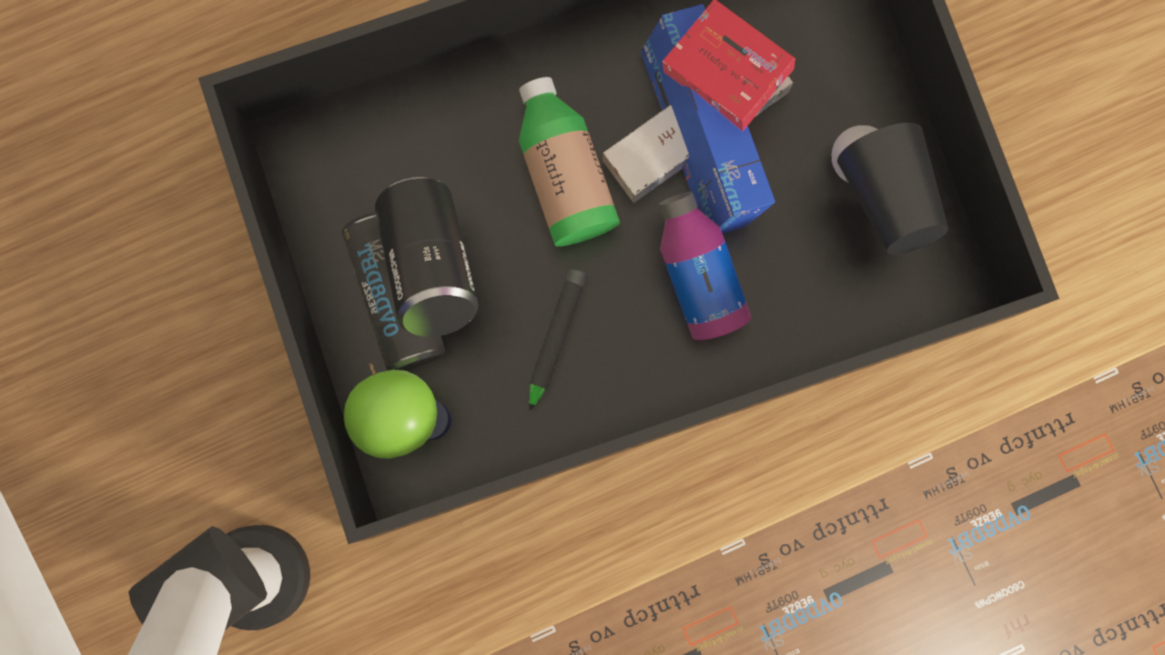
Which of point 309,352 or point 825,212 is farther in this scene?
point 825,212

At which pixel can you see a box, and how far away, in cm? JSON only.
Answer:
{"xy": [708, 137], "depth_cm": 118.3}

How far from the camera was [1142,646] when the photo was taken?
183.4 centimetres

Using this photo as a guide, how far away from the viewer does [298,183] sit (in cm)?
127.3

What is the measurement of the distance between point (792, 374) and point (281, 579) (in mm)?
474

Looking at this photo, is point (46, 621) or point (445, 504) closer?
point (46, 621)

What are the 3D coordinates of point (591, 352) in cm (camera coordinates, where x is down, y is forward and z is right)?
(2.2, 125.4, 0.8)

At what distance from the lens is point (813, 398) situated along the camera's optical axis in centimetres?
125.1

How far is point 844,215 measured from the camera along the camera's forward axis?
49.82 inches

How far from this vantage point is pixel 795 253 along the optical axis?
1.262 m

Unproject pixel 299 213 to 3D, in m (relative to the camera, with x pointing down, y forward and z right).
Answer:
(-0.102, 1.270, -0.253)

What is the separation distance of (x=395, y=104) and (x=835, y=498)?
2.868 ft

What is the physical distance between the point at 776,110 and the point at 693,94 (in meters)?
0.121

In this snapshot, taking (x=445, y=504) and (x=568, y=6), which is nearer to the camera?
(x=445, y=504)

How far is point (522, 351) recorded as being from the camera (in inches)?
49.39

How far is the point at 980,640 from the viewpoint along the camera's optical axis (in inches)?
72.30

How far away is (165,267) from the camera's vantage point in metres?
1.268

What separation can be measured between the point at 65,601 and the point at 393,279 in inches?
16.47
